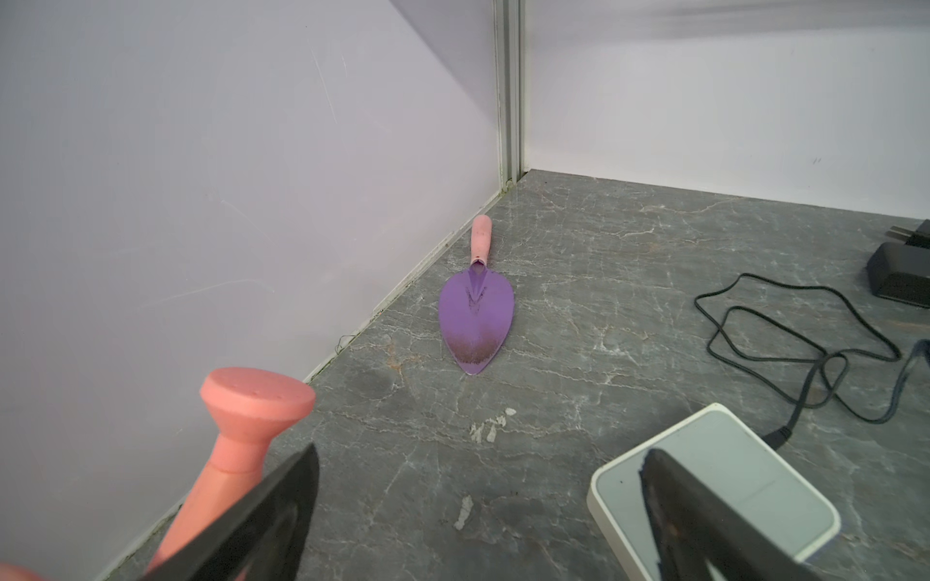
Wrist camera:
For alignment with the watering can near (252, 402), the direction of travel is left.
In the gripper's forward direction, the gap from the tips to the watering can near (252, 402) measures 34 mm.
